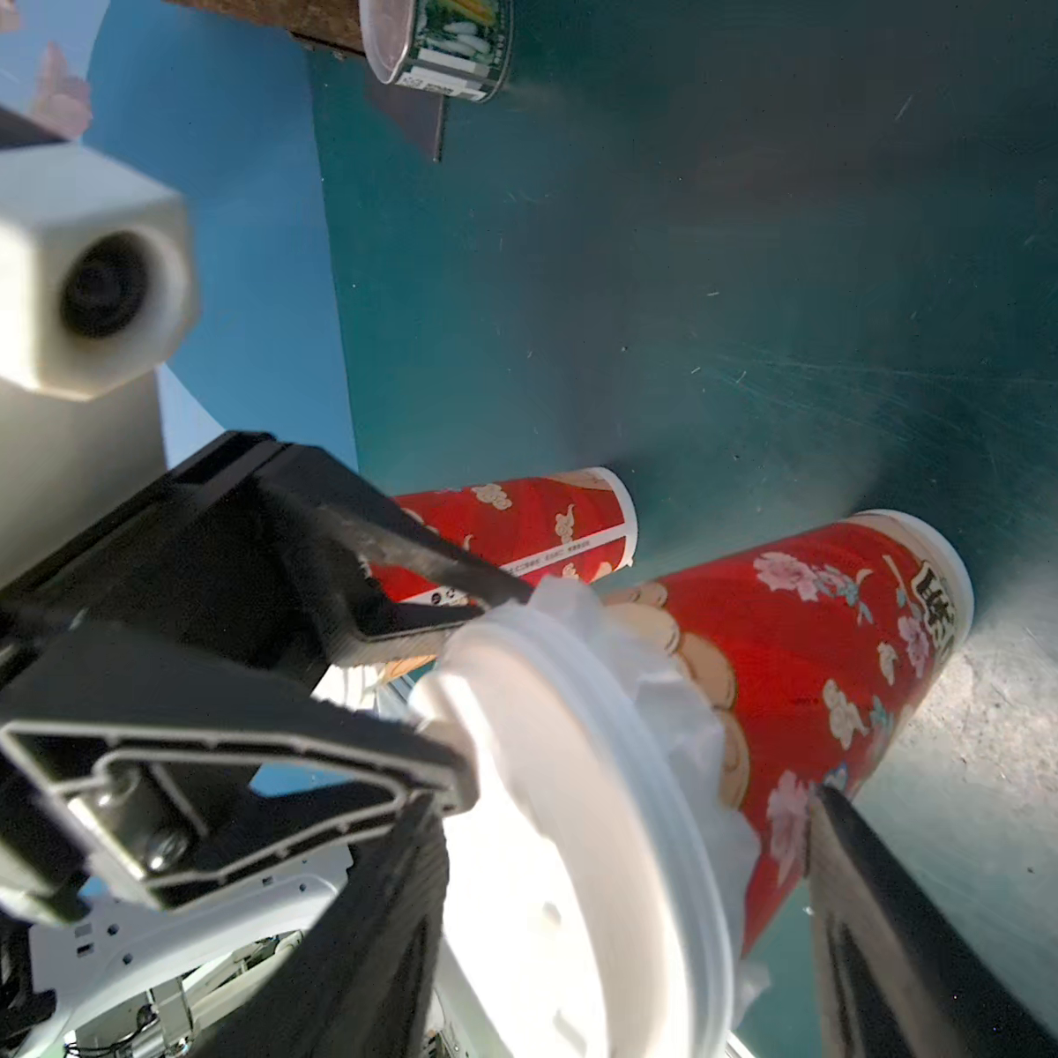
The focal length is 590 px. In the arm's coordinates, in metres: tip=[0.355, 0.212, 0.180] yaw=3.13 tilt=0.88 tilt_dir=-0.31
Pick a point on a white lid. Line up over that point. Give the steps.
White lid: pixel (585, 927)
Going straight down, the gripper lands at: (679, 792)
Offset right in the image ≈ -0.002 m
Offset up in the image ≈ -0.015 m
Image right, in the arm's axes = (cos(yaw), sin(yaw)) = (cos(3.13), sin(3.13)) = (-1.000, 0.012)
Image up, in the arm's axes = (-sin(yaw), cos(yaw)) = (-0.012, -1.000)
Move = offset right × image right + offset up × image up = -0.002 × (-1.000, 0.012) + (-0.015) × (-0.012, -1.000) = (0.002, 0.015) m
Target = tip + move = (0.355, 0.212) + (0.002, 0.015) = (0.357, 0.227) m
Length of the move = √(0.002² + 0.015²) = 0.015 m
Already lined up (within 0.02 m)? 0.015 < 0.02, so yes
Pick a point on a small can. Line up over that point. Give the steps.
Small can: pixel (438, 46)
Going straight down, the gripper lands at: (679, 792)
Offset right in the image ≈ -0.292 m
Offset up in the image ≈ 0.224 m
Image right, in the arm's axes = (cos(yaw), sin(yaw)) = (cos(3.13), sin(3.13)) = (-1.000, 0.012)
Image up, in the arm's axes = (-sin(yaw), cos(yaw)) = (-0.012, -1.000)
Move = offset right × image right + offset up × image up = -0.292 × (-1.000, 0.012) + 0.224 × (-0.012, -1.000) = (0.289, -0.228) m
Target = tip + move = (0.355, 0.212) + (0.289, -0.228) = (0.644, -0.016) m
Length of the move = √(0.289² + (-0.228)²) = 0.368 m
Already lined up (within 0.02 m)? 0.368 ≥ 0.02, so no
